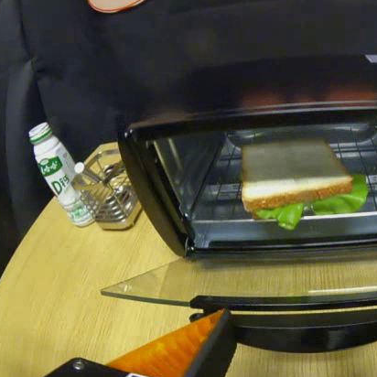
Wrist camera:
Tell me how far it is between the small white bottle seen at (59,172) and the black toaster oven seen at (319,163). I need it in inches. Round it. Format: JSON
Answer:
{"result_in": 14}
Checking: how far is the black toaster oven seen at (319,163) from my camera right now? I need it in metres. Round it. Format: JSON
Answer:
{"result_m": 0.26}
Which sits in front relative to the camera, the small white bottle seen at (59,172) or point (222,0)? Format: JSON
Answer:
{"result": "small white bottle seen at (59,172)"}
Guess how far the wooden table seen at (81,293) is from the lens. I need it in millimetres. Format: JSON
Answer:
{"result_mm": 367}
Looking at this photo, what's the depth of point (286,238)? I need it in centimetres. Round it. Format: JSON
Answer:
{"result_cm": 29}
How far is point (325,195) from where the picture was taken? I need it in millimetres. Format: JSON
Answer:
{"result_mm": 235}
